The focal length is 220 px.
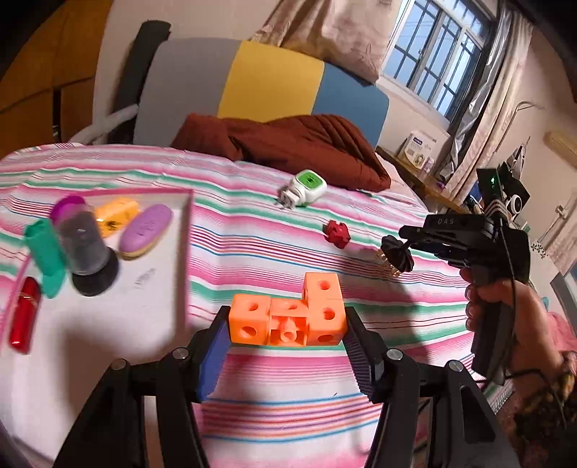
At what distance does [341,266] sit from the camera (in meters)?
0.28

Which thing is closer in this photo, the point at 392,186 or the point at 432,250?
the point at 432,250

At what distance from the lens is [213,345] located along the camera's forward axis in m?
0.08

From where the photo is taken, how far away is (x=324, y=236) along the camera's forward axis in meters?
0.32

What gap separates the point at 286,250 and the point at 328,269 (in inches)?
2.25

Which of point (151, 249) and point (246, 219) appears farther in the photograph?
point (246, 219)

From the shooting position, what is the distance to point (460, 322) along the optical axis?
0.29m

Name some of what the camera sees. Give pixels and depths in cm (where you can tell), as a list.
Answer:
- striped bed (251,244): 25.2 cm
- orange linked-cube block (288,319): 10.4 cm
- pink-rimmed white tray (184,229)

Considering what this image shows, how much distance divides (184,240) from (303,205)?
20.8 centimetres

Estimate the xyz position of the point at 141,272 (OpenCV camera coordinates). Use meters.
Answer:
(-0.136, 0.019, 0.176)

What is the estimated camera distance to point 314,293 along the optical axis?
0.12m

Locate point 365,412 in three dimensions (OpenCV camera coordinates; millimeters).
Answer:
(68, 139, 146)

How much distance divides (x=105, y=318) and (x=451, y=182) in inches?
74.32

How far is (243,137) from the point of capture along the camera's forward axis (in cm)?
41.9

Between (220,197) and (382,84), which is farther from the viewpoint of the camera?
(382,84)

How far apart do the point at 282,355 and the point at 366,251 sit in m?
0.22

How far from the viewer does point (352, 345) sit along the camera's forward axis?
0.09 m

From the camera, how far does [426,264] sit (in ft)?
1.24
